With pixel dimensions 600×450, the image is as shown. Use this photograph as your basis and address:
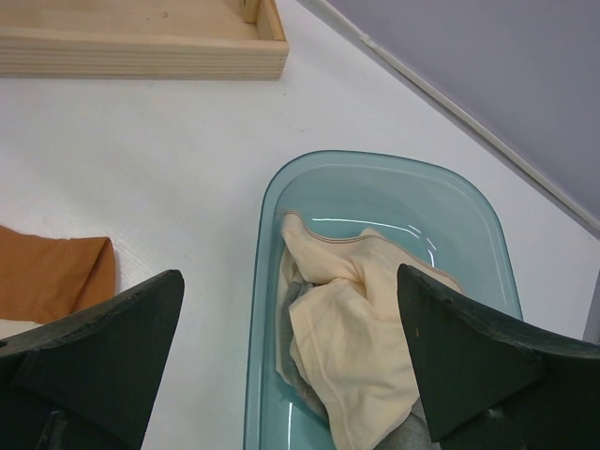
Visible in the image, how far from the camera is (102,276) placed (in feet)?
1.07

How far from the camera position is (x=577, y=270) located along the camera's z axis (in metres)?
0.53

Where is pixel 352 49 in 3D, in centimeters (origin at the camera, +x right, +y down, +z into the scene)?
(7.9, -27.5, 56.8)

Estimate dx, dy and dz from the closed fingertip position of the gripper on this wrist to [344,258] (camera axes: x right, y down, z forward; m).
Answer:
(0.045, 0.010, 0.202)

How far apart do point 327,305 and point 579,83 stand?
0.45 metres

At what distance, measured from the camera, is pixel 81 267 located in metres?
0.32

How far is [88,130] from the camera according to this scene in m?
0.40

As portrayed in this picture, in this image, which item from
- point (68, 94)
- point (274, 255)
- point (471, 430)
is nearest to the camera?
point (471, 430)

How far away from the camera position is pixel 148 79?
0.44 m

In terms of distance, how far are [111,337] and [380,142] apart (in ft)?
1.53

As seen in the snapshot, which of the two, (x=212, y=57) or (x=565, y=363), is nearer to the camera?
(x=565, y=363)

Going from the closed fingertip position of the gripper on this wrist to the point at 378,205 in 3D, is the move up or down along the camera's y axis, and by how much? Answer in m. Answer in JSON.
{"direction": "up", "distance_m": 0.044}

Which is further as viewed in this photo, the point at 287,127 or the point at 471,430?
the point at 287,127

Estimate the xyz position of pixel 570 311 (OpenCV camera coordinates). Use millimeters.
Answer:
(361, 113, 493)

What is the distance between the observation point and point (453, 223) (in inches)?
16.16

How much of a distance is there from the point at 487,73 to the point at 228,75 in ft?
1.23

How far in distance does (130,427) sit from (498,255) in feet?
1.21

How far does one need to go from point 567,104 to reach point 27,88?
670 millimetres

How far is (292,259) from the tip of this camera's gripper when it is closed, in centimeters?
21.9

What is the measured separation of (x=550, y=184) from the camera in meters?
0.58

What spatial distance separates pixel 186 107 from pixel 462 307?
423mm

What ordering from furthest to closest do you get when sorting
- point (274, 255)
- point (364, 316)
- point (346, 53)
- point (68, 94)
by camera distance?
point (346, 53) → point (68, 94) → point (274, 255) → point (364, 316)

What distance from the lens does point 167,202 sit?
1.277 ft

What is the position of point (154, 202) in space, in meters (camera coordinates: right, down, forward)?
(-0.154, -0.026, 0.385)

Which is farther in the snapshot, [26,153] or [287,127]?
[287,127]

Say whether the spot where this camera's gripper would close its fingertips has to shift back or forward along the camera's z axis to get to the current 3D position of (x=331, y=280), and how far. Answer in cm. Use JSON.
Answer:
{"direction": "forward", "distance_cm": 19.7}

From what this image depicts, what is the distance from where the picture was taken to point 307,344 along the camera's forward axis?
312mm
